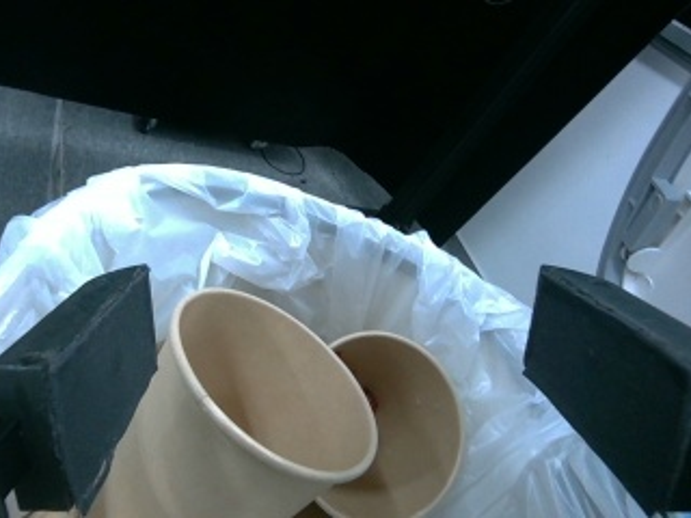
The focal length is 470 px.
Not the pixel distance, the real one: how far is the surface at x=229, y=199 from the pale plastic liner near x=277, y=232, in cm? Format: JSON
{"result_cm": 2.3}

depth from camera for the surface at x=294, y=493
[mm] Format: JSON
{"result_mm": 118}

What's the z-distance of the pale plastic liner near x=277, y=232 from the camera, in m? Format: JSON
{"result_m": 0.190}

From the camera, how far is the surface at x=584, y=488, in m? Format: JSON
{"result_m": 0.164}

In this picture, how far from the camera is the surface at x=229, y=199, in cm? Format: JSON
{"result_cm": 18.0}

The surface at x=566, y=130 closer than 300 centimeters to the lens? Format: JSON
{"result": true}

